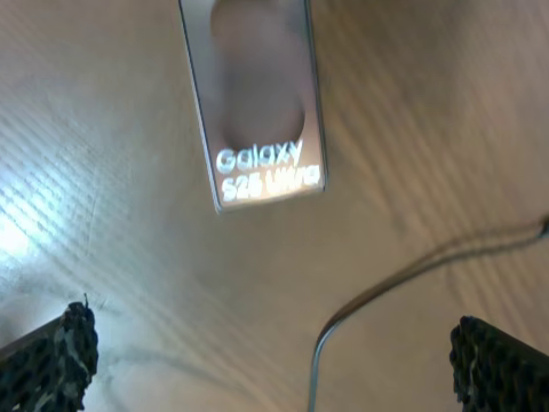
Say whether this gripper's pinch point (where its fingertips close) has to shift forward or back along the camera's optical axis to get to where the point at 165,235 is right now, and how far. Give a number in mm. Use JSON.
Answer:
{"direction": "forward", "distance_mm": 153}

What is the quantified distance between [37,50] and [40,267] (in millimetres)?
128

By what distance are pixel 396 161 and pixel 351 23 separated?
10.2 cm

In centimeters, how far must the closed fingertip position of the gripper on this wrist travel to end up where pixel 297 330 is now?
20.8

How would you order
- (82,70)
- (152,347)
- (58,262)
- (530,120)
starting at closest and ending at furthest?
(82,70) < (58,262) < (152,347) < (530,120)

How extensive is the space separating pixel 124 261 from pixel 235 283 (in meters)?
0.08

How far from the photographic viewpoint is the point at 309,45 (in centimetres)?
24.0

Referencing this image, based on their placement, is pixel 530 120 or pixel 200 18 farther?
pixel 530 120

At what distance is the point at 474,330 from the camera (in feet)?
0.28

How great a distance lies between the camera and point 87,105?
218 millimetres

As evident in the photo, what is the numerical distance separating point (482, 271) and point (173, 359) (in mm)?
270

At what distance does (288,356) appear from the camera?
29.6 cm

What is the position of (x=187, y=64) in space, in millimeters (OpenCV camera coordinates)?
(-53, -86, 226)

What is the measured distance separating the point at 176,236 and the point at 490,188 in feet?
0.83

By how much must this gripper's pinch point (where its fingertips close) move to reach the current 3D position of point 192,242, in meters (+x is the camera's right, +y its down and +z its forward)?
(-0.056, -0.009, 0.159)

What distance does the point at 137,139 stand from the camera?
230 mm

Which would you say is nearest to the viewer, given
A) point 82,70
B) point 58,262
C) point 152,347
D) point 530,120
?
point 82,70

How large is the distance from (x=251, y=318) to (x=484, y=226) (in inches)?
8.34

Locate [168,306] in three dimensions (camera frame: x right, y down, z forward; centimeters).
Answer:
(-7.4, 7.0, 26.1)

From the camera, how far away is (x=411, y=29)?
0.26 metres

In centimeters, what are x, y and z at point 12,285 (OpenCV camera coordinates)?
(-16.3, 5.0, 23.2)

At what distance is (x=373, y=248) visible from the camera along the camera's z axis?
0.29 m

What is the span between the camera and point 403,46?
0.843 feet

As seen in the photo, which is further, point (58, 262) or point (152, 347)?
point (152, 347)

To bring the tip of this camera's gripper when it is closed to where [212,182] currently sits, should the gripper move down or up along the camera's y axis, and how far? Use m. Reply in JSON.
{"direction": "up", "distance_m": 0.049}

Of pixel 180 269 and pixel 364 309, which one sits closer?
pixel 180 269

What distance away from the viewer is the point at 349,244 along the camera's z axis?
0.934 feet
